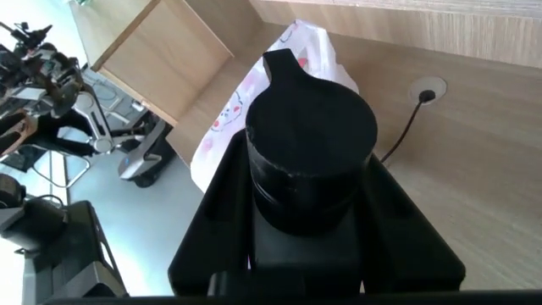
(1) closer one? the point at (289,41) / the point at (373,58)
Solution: the point at (289,41)
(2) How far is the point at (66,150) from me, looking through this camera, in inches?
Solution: roughly 96.2 in
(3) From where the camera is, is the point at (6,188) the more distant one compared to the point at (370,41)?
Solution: no
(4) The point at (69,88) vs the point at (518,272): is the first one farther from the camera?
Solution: yes
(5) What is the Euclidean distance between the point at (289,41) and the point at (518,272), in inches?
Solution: roughly 16.9 in
